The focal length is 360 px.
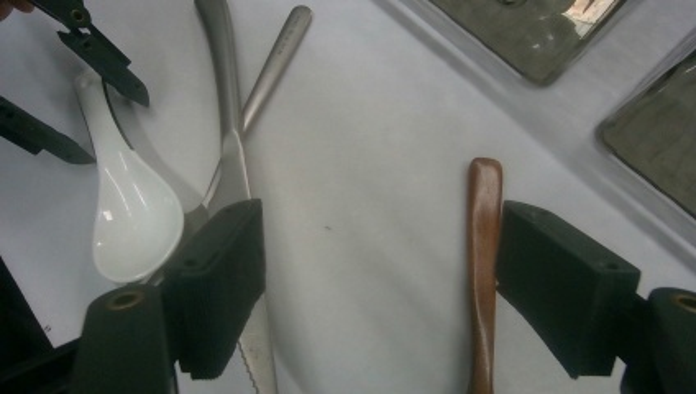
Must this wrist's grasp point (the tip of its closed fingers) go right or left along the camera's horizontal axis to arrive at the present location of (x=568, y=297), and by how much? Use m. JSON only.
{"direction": "right", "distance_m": 0.036}

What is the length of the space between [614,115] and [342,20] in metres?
0.154

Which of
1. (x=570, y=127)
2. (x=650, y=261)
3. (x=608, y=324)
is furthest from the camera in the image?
(x=570, y=127)

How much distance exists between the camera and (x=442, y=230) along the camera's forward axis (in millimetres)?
172

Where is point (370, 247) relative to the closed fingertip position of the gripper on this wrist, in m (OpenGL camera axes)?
(0.002, -0.017, -0.059)

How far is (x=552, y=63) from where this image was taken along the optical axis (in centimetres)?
19.3

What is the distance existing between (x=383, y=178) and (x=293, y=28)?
0.342ft

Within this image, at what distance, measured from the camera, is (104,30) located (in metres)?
0.211

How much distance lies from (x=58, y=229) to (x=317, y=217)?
0.130m

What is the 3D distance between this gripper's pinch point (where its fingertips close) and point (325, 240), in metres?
0.065

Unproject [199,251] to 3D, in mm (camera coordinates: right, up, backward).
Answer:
(-30, -11, -72)

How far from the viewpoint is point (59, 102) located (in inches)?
7.78

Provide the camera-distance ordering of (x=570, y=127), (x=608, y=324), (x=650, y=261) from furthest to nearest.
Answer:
1. (x=570, y=127)
2. (x=650, y=261)
3. (x=608, y=324)

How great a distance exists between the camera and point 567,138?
185mm

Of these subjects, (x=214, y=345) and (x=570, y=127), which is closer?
(x=214, y=345)

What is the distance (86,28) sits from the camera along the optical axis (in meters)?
0.161

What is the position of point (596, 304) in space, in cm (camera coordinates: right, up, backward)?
(4.7, -2.0, -6.6)

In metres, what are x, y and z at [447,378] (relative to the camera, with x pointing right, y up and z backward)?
(0.043, -0.079, -0.154)

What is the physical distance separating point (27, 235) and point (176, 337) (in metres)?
0.167

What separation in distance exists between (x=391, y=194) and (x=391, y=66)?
0.245 ft

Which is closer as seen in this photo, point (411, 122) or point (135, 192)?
point (135, 192)

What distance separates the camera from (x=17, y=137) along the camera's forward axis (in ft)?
0.515

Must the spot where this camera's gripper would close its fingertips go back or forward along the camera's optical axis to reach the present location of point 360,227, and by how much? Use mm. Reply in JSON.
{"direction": "forward", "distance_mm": 61}

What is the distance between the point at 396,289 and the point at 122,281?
117 mm

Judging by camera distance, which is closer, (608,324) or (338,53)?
(608,324)

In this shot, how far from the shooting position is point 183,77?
0.200m

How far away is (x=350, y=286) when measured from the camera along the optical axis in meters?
0.166
